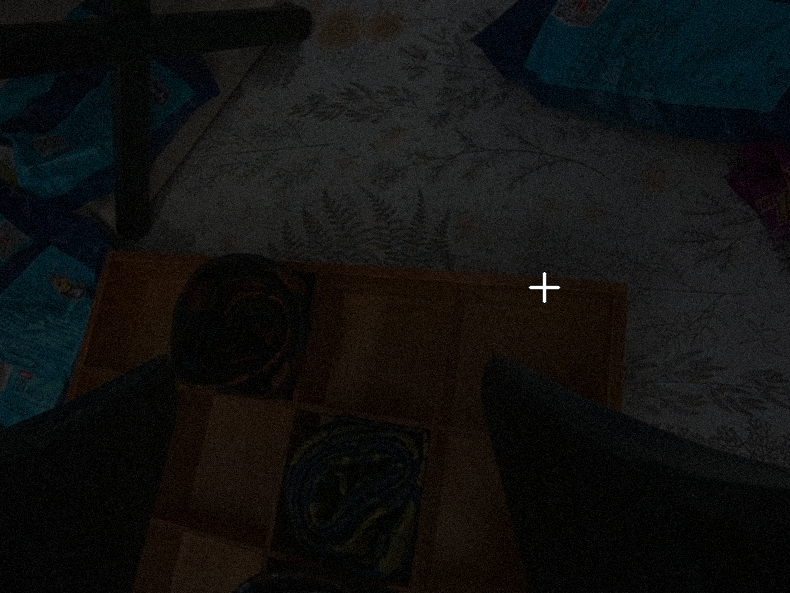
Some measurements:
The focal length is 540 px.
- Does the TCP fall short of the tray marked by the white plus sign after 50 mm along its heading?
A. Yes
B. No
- A.
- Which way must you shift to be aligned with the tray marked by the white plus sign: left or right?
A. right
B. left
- A.
